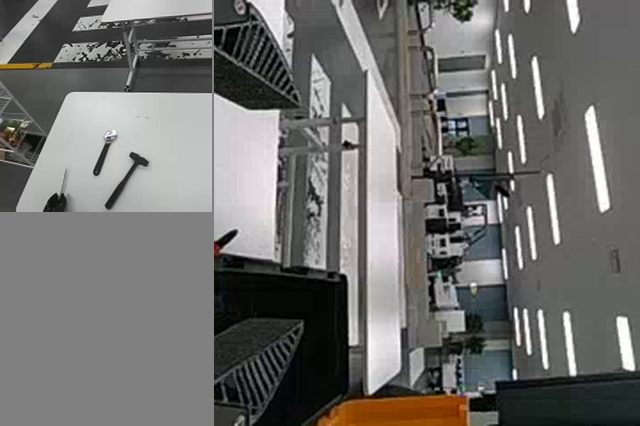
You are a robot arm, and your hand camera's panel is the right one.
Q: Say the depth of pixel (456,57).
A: Pixel (456,57) appears at a camera distance of 893.1 centimetres.
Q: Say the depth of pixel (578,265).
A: Pixel (578,265) appears at a camera distance of 541.3 centimetres.
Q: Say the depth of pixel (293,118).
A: Pixel (293,118) appears at a camera distance of 252.8 centimetres.
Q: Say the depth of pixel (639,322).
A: Pixel (639,322) appears at a camera distance of 362.5 centimetres.
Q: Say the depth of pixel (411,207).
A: Pixel (411,207) appears at a camera distance of 705.1 centimetres.
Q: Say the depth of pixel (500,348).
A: Pixel (500,348) appears at a camera distance of 922.4 centimetres.
